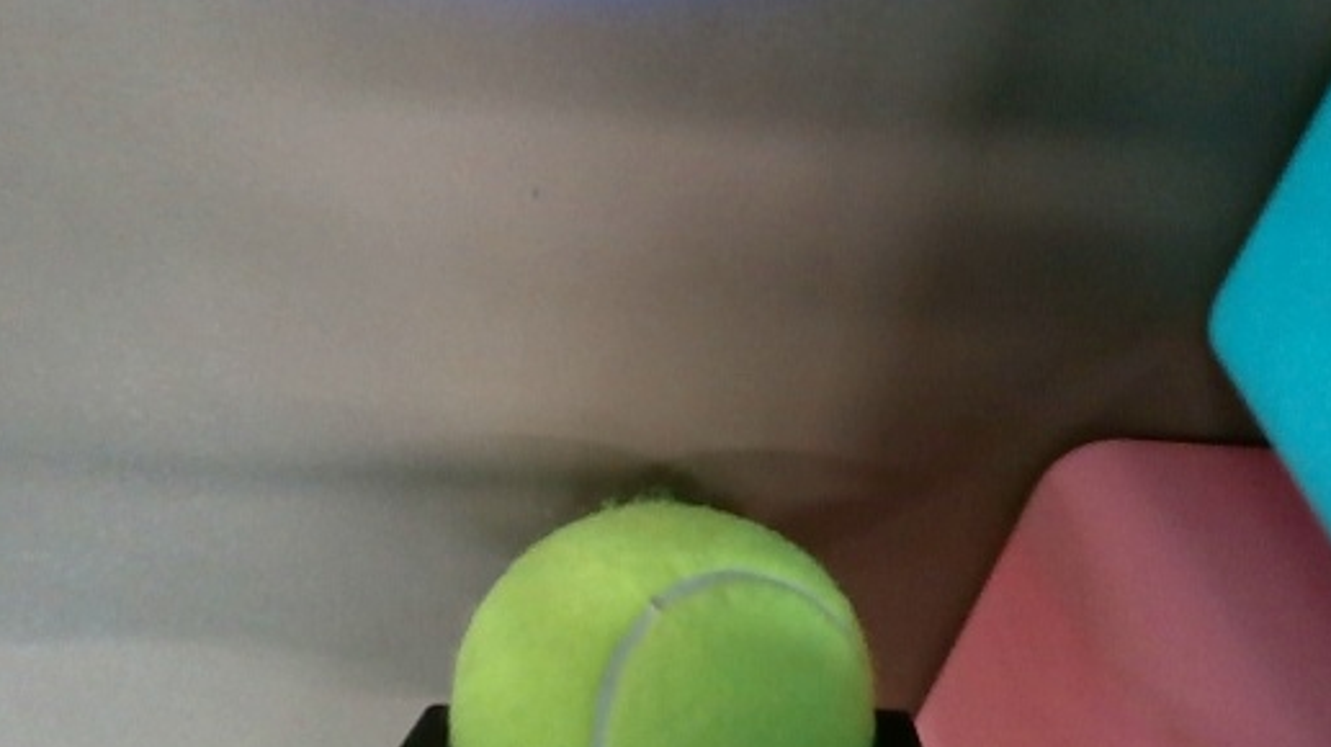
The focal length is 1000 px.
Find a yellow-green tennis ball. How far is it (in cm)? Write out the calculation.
Position in the image: (662, 678)
Edge pixels: (454, 740), (871, 740)
Apparent size = 871 - 454 = 417 px
Real size ≈ 5.8 cm
Distance from the camera = focal length · real size / apparent size = 1000 · 5.8 / 417 = 13.9 cm
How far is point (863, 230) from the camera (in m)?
0.138
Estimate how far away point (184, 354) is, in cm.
13.4
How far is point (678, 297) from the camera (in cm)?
14.0
